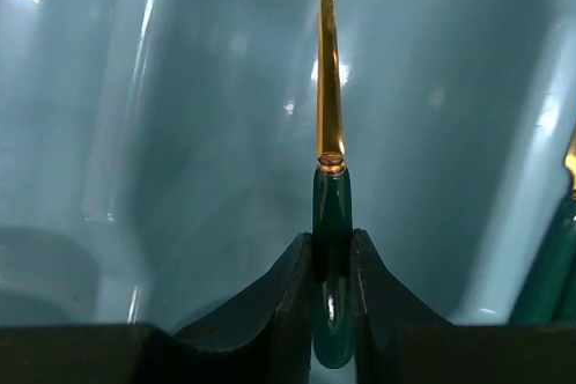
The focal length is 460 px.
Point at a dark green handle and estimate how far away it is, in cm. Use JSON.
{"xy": [539, 297], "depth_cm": 20.7}
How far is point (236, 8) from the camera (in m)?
0.18
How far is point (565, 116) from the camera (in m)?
0.20
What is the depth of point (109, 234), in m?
0.14
